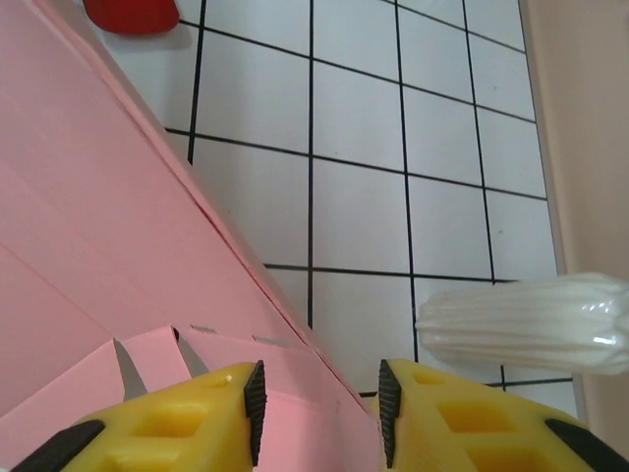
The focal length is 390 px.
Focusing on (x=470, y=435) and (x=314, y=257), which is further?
(x=314, y=257)

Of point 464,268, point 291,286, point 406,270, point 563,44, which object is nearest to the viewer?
point 291,286

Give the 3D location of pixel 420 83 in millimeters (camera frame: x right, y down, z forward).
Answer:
(113, -167, 411)

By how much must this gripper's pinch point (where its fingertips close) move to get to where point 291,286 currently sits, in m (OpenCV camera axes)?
(-0.020, 0.002, 0.214)

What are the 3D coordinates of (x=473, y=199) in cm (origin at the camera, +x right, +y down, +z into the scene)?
(16.6, -4.3, 40.4)

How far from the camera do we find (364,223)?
34.6 centimetres

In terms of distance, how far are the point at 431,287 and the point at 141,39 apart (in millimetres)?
323

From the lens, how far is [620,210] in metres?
0.413

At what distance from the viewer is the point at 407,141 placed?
1.268 feet

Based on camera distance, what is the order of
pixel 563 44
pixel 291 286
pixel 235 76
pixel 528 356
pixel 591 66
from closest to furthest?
pixel 528 356 < pixel 291 286 < pixel 235 76 < pixel 591 66 < pixel 563 44

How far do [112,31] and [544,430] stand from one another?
34.8 centimetres

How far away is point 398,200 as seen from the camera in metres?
0.367

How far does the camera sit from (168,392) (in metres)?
0.074

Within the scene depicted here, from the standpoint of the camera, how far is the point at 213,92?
1.041ft

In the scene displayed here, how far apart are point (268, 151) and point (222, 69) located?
0.262 feet

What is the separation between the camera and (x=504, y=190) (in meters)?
0.426

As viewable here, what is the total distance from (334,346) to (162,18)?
0.952 feet

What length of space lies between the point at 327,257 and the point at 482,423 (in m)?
0.257

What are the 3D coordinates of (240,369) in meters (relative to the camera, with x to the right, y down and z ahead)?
(-0.016, 0.028, 0.084)

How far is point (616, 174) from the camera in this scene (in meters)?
0.420

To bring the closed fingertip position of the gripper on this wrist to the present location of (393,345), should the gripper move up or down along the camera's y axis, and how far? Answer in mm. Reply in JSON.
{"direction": "down", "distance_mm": 56}

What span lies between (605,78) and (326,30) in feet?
1.078

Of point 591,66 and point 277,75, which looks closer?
point 277,75

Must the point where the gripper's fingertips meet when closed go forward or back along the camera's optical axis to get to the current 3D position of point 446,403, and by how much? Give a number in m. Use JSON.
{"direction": "back", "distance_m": 0.024}

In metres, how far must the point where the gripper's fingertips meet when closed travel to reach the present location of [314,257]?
0.228

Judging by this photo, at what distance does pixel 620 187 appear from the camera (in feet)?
1.365

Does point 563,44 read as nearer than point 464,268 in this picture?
No
